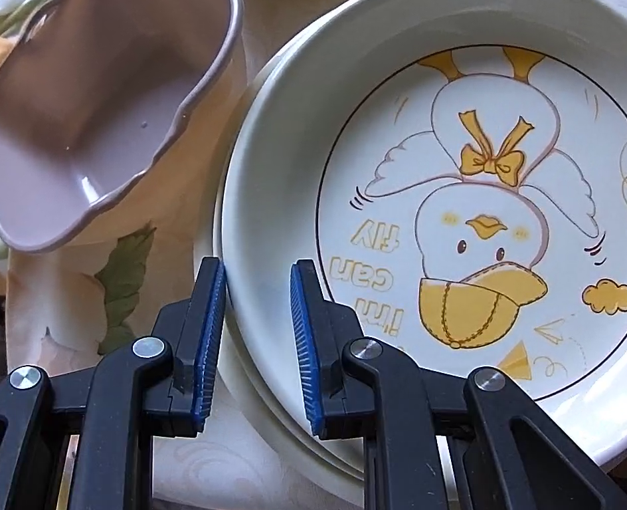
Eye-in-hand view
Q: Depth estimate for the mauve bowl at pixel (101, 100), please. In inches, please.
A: Roughly 8.5 in from the viewpoint.
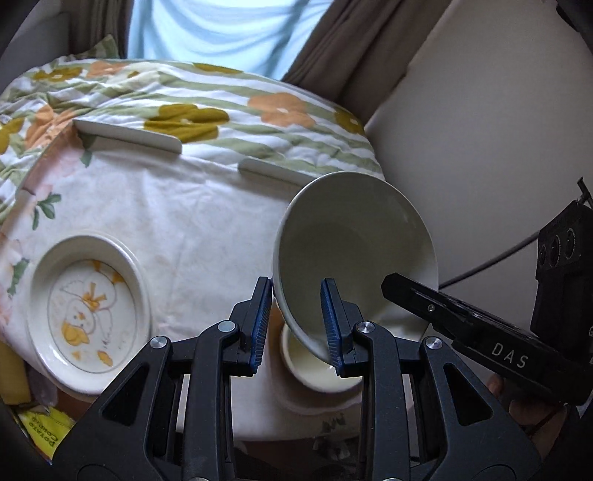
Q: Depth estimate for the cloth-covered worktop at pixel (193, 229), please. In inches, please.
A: Roughly 12.0 in from the viewpoint.
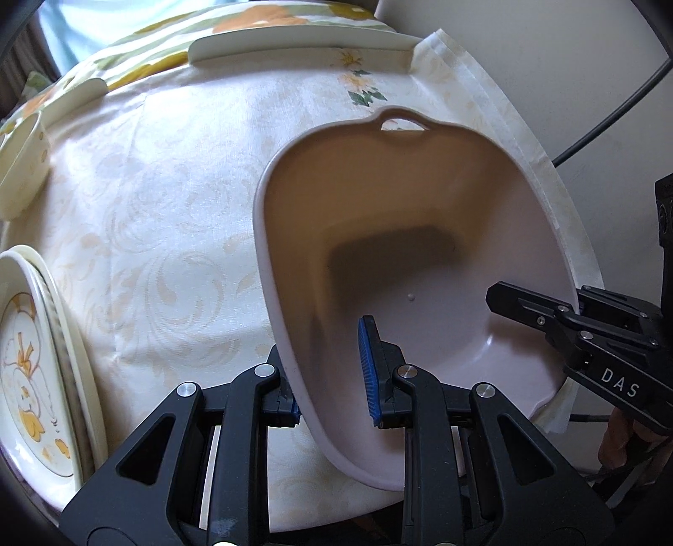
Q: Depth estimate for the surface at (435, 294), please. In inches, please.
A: Roughly 6.1 in from the viewpoint.
